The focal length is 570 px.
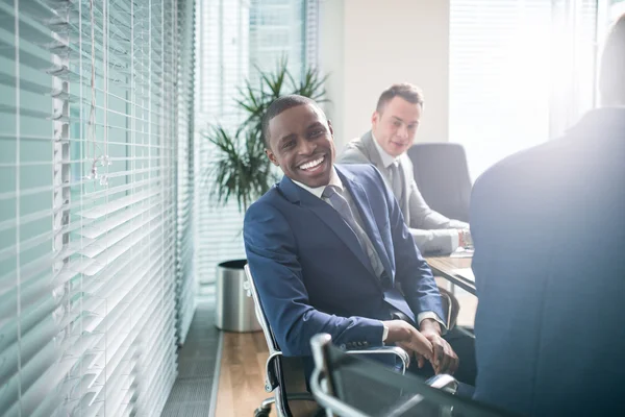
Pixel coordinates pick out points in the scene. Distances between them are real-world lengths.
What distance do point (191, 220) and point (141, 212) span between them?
1.96m

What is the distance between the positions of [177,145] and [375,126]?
1.09m

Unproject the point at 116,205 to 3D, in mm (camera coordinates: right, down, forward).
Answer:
(-605, -8, 1760)

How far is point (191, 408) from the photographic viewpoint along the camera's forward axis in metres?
2.63

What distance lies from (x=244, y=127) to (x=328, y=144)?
2.44 m

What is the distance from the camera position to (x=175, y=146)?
3.09m

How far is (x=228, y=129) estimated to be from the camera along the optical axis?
174 inches

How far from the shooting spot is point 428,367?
1.74 meters

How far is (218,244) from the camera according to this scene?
4543mm

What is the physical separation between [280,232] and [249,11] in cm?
334

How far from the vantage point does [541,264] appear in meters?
0.79

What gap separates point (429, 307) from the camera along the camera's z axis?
1.79 metres

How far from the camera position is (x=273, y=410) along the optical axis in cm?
275

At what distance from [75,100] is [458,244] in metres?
1.71

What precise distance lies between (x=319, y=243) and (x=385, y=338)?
0.32 meters

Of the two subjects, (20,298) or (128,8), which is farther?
(128,8)

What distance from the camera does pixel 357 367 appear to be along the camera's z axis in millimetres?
824

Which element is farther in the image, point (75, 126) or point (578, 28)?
point (578, 28)

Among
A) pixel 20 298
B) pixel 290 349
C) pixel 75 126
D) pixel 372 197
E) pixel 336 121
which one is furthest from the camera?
pixel 336 121

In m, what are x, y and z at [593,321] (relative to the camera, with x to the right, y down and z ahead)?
(0.38, 0.15, 0.78)

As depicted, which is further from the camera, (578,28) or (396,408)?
(578,28)

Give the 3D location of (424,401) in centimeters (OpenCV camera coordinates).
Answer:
(16, 27, 81)

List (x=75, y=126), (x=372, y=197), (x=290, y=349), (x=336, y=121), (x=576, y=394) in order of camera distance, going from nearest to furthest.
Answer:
(x=576, y=394) < (x=290, y=349) < (x=372, y=197) < (x=75, y=126) < (x=336, y=121)
